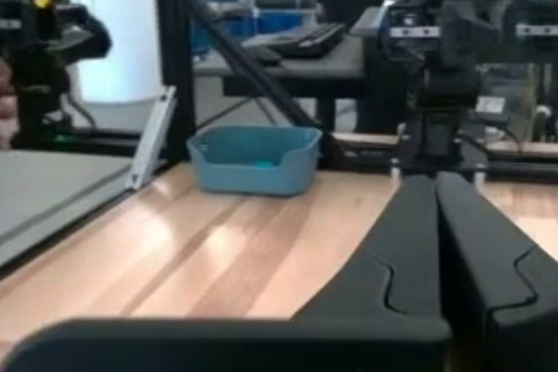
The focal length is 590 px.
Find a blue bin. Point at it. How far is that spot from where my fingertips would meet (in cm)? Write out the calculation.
Where the fingertips would meet: at (425, 204), depth ~ 10.9 cm
Blue bin: at (257, 145), depth ~ 77.9 cm
Ahead = object depth - fingertip depth = 77.9 - 10.9 = 67.0 cm
Right of the fingertips ~ -15.8 cm
Down from the fingertips ~ 3.5 cm
Total distance = sqrt(ahead**2 + right**2 + down**2) = sqrt(67.0**2 + (-15.8)**2 + 3.5**2) = 68.9 cm
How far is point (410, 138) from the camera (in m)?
0.82
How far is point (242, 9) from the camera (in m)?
4.81
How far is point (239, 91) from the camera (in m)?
0.95
